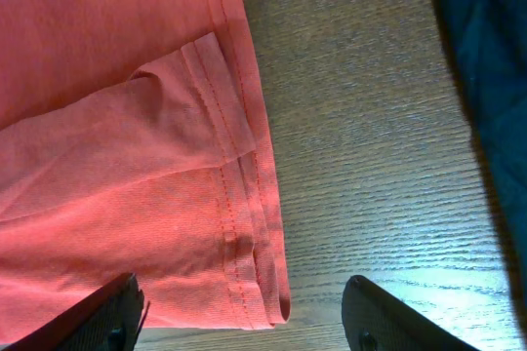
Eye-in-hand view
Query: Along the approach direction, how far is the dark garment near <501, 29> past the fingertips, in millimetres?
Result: The dark garment near <501, 29>: 56 mm.
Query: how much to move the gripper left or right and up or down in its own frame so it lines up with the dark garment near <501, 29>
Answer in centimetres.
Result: It's 9.5 cm right and 7.2 cm up in the gripper's frame.
